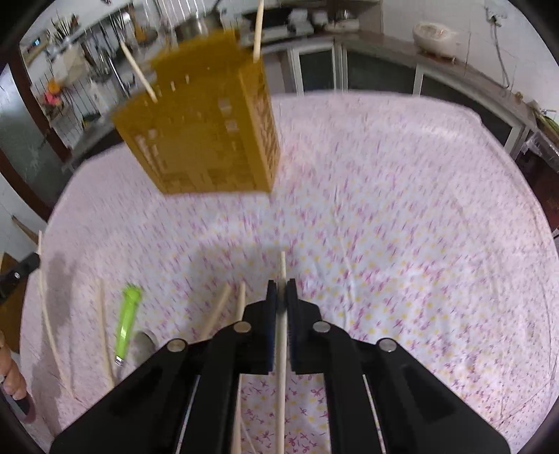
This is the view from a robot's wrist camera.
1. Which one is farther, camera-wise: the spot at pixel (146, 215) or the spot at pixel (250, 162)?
The spot at pixel (146, 215).
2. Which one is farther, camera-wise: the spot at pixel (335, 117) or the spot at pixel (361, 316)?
The spot at pixel (335, 117).
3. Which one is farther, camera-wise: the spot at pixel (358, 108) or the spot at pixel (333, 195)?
The spot at pixel (358, 108).
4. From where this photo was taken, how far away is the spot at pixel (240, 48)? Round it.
Around 15 cm.
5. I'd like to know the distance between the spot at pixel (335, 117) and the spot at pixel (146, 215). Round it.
Around 30 cm.
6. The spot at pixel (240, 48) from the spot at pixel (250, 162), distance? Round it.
Around 12 cm.
